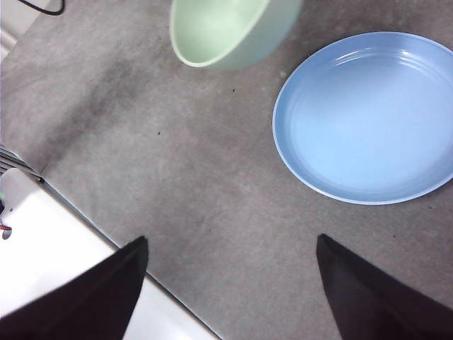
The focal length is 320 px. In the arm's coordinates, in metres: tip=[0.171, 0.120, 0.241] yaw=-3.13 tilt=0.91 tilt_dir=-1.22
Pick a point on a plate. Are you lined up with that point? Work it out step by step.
Plate: pixel (368, 117)
Going straight down, the gripper lands at: (321, 297)
Gap right in the picture: about 0.073 m
Gap up in the picture: about 0.181 m
Picture right, in the arm's axes = (cos(yaw), sin(yaw)) = (cos(-3.13), sin(-3.13)) = (-1.000, -0.012)
Picture up, in the arm's axes = (-sin(yaw), cos(yaw)) = (0.012, -1.000)
Move = gap right * picture right + gap up * picture up = 0.073 * (-1.000, -0.012) + 0.181 * (0.012, -1.000) = (-0.071, -0.182) m
Goal = tip + move = (0.171, 0.120) + (-0.071, -0.182) = (0.100, -0.062) m
Distance to move = sqrt((-0.071)^2 + (-0.182)^2) = 0.195 m
Lined up (within 0.02 m)? 0.195 >= 0.02, so no
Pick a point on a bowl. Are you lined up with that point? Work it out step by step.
Bowl: pixel (227, 27)
Going straight down, the gripper lands at: (321, 297)
Gap right in the picture: about -0.058 m
Gap up in the picture: about 0.282 m
Picture right, in the arm's axes = (cos(yaw), sin(yaw)) = (cos(-3.13), sin(-3.13)) = (-1.000, -0.012)
Picture up, in the arm's axes = (-sin(yaw), cos(yaw)) = (0.012, -1.000)
Move = gap right * picture right + gap up * picture up = -0.058 * (-1.000, -0.012) + 0.282 * (0.012, -1.000) = (0.061, -0.281) m
Goal = tip + move = (0.171, 0.120) + (0.061, -0.281) = (0.232, -0.161) m
Distance to move = sqrt(0.061^2 + (-0.281)^2) = 0.288 m
Lined up (within 0.02 m)? 0.288 >= 0.02, so no
